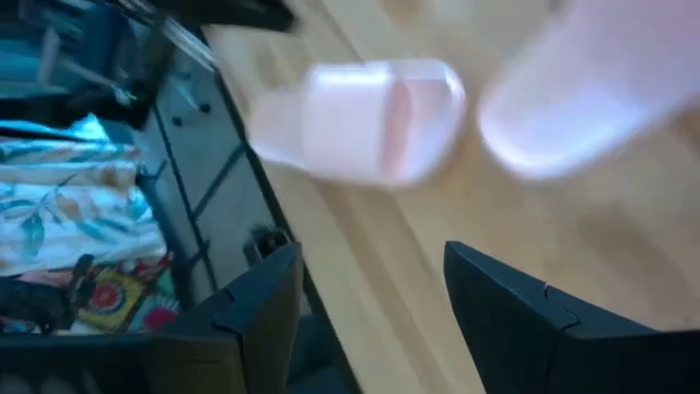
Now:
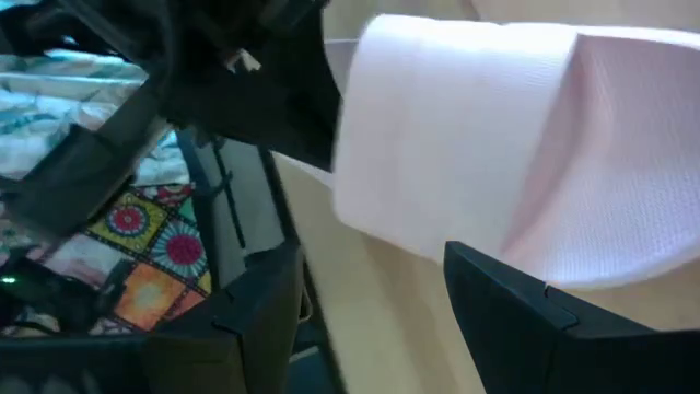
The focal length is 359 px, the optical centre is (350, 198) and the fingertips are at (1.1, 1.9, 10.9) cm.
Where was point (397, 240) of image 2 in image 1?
[336, 170]
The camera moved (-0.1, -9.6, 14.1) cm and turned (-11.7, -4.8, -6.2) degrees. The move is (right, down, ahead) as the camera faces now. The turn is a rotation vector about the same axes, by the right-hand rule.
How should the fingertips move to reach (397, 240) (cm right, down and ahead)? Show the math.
In image 1: (336, 170)
Lens distortion: small
With the camera's turn undone = (336, 170) rotated by (11.7, 4.8, 6.2) degrees = (373, 94)
Shift in y = 94 - 240 = -146 px
Pixels from centre = 94 - 198 = -104 px
Depth = (focal length × move down - pixels from centre × move ahead) / shift = (359 × (-9.6) - (-104) × 14.1) / (-146) = (-3446.4 - (-1466.4)) / (-146) = -1980 / (-146) = 13.6 cm
Right of the camera = (x - centre x) × depth / focal length = (397 - 350) × 13.6 / 359 = 1.8 cm
Down from the camera = (y - centre y) × depth / focal length = (240 - 198) × 13.6 / 359 = 1.6 cm
From the fingertips = (right, down, depth) - fingertips = (1.8, 1.6, 13.6) - (1.1, 1.9, 10.9) = (0.7, -0.3, 2.7) cm
Between the fingers? no
